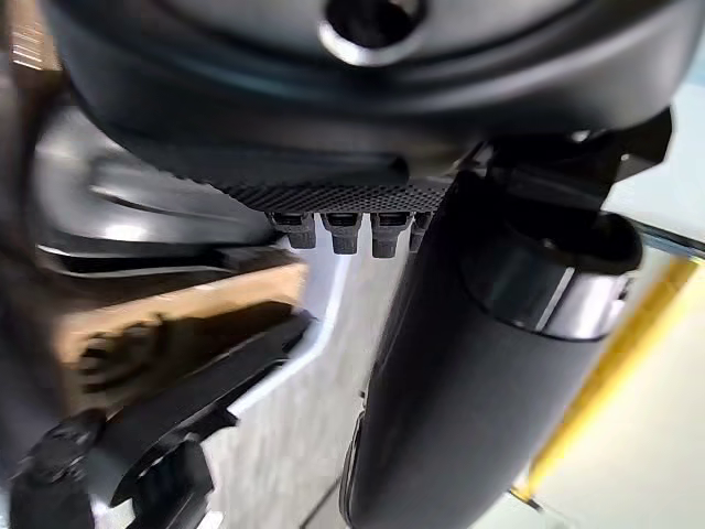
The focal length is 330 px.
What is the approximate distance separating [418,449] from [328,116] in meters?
0.060

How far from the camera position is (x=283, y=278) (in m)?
0.412

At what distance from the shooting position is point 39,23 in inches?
7.18

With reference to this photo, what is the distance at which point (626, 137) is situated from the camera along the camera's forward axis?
0.048 meters

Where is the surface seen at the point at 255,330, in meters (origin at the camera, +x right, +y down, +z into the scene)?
(-0.138, 0.063, 0.405)

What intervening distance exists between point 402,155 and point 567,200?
0.027 meters

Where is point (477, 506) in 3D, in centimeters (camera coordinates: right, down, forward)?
(2.3, 4.8, 7.0)

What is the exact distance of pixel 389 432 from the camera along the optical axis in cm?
6.7

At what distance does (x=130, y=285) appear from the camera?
283 mm

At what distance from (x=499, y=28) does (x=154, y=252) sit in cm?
32.0

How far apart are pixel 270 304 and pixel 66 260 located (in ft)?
0.649

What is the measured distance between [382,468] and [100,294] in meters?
0.295

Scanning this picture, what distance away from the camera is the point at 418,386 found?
6.0cm

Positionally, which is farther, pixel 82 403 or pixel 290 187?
pixel 82 403

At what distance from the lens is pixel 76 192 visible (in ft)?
0.769

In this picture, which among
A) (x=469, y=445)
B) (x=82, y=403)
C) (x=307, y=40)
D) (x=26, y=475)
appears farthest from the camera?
(x=82, y=403)

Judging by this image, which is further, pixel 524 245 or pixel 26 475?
pixel 26 475

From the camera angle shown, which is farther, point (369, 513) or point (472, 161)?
point (369, 513)

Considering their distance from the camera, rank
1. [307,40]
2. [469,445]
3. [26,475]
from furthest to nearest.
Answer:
[26,475] > [469,445] > [307,40]

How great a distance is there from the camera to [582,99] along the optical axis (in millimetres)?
42

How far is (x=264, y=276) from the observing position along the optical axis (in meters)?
0.387

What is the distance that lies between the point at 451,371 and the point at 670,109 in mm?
50

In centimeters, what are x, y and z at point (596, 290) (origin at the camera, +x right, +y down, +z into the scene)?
(3.3, 0.2, 4.8)
